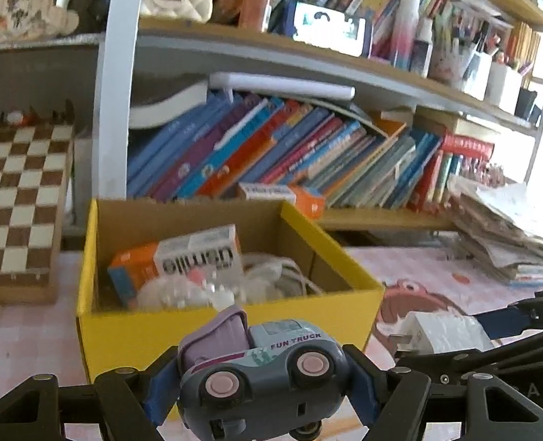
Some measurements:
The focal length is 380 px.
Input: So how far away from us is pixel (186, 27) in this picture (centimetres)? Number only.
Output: 45.6
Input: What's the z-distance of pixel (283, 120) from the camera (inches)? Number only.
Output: 25.0
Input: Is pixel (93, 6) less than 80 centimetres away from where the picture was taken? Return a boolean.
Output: True
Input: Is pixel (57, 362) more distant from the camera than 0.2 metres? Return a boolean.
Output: True
